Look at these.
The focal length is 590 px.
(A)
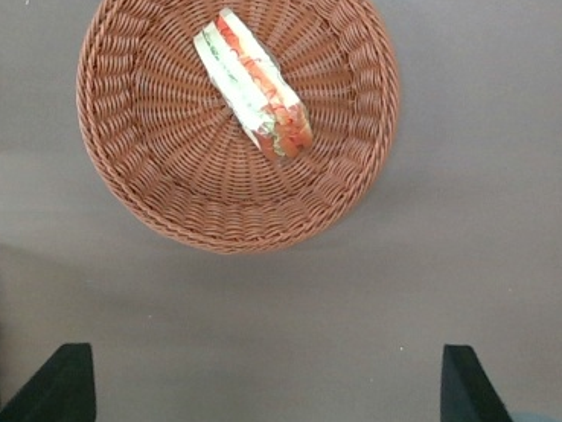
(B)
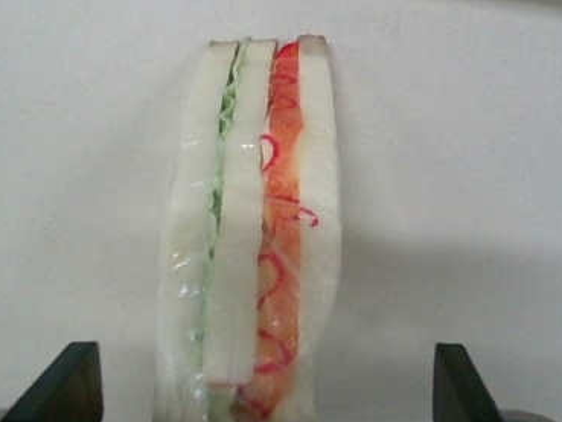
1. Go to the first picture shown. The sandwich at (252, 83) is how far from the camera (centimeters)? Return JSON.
{"result_cm": 48.1}
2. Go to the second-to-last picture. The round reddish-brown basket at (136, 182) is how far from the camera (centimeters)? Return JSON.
{"result_cm": 57.8}
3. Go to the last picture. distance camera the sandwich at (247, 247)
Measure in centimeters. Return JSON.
{"result_cm": 15.9}
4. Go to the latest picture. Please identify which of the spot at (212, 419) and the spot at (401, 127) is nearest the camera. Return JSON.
{"result": "spot at (212, 419)"}
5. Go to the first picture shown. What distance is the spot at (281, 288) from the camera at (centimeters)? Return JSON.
{"result_cm": 64.0}
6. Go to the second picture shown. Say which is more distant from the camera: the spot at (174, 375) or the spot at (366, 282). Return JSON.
{"result": "spot at (366, 282)"}
